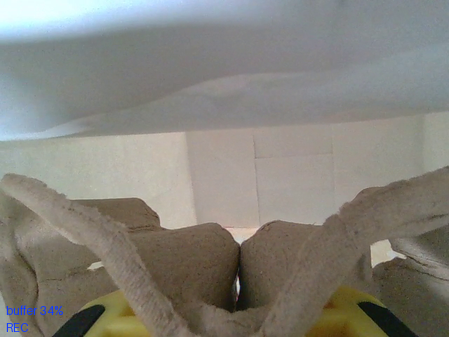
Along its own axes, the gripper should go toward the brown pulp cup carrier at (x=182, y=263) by 13 millimetres to the left and 18 millimetres up.
